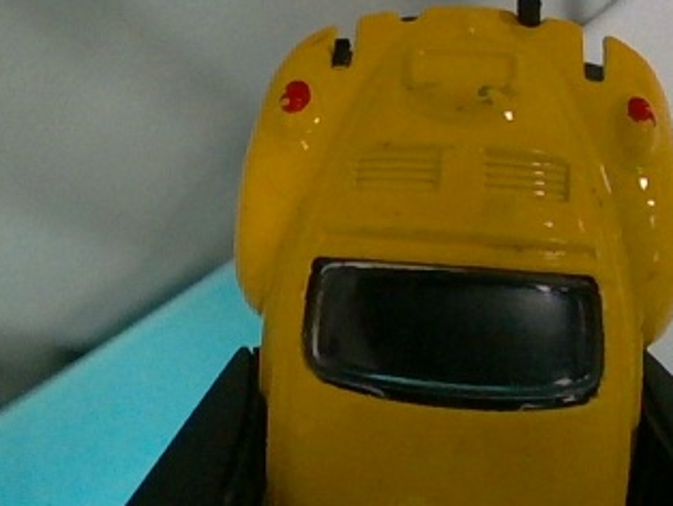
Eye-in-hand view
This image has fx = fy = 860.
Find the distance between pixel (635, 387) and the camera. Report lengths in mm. 79
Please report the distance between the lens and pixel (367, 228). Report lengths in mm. 79
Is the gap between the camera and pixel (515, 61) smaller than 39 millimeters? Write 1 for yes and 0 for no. 0
